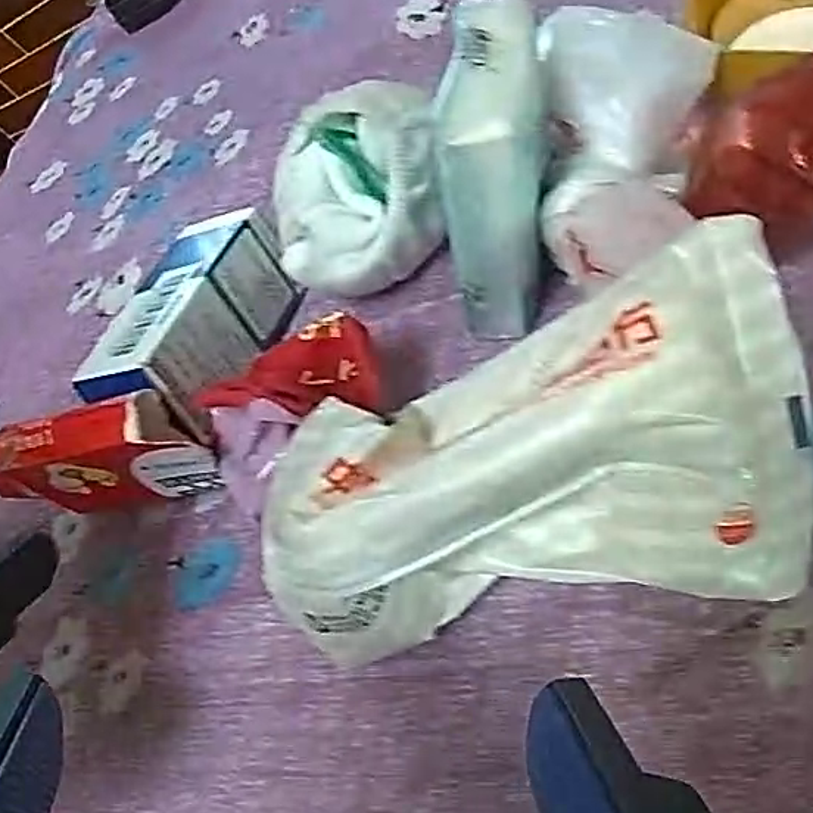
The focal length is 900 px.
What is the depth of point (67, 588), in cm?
30.0
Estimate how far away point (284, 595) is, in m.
0.20
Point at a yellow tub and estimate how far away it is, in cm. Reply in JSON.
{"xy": [794, 21], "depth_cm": 22.7}
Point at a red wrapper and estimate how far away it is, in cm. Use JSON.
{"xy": [773, 145], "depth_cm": 16.0}
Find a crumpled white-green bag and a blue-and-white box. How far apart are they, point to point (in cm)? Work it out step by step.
Crumpled white-green bag: pixel (351, 189), depth: about 25.7 cm
Blue-and-white box: pixel (192, 312), depth: about 26.3 cm
Difference across the image: about 5.9 cm
Depth difference = 26.3 - 25.7 = 0.6 cm
Distance = sqrt(difference across the image^2 + depth difference^2) = sqrt(5.9^2 + 0.6^2) = 5.9 cm
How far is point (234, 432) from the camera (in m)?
0.24
